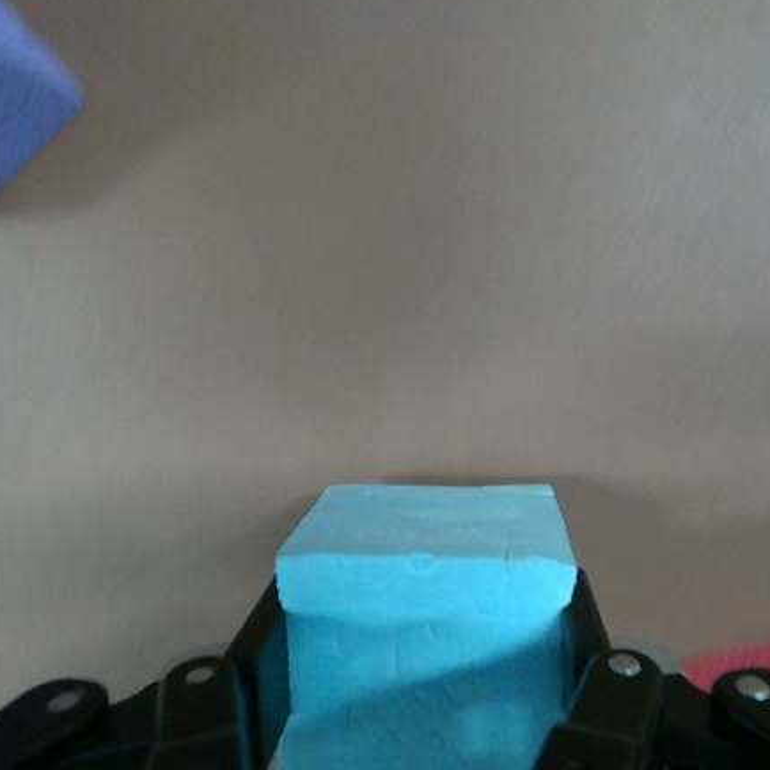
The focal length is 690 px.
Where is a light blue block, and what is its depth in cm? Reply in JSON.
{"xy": [426, 593], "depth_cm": 13.1}
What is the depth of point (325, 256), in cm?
21.4
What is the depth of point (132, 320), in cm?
21.8
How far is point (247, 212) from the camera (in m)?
0.215
